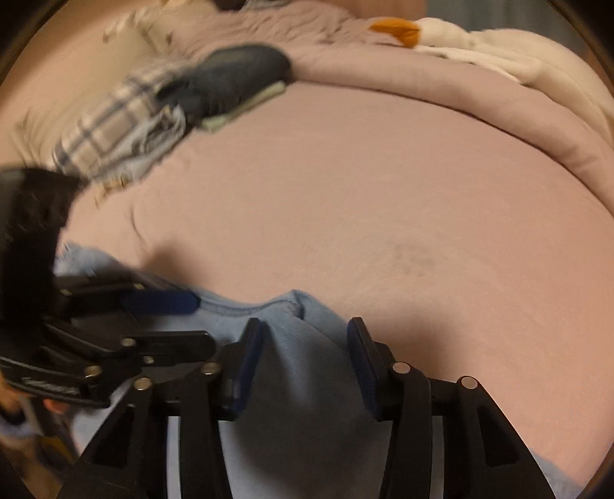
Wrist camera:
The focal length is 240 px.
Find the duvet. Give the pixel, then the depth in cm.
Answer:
[384, 77], 28.8 cm
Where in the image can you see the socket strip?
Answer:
Socket strip not visible.
